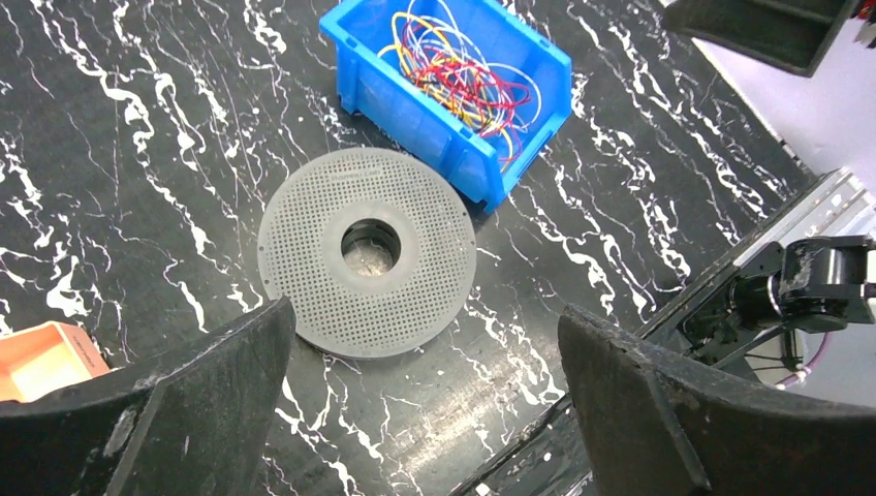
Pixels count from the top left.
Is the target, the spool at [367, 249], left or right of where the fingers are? left
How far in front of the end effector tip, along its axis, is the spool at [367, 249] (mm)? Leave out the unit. 223
